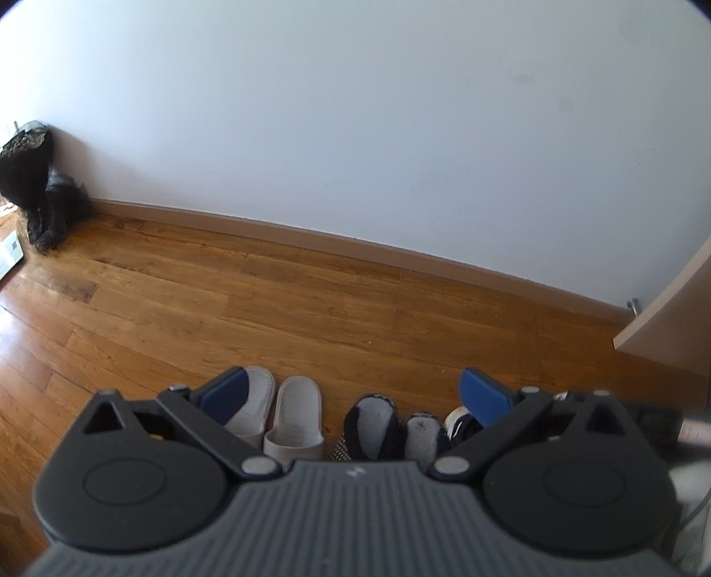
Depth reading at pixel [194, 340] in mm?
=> 593 mm
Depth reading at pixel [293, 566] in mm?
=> 36 mm
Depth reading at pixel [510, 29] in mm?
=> 321 mm
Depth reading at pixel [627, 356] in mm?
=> 694 mm
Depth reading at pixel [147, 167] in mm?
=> 649 mm
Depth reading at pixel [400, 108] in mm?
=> 473 mm
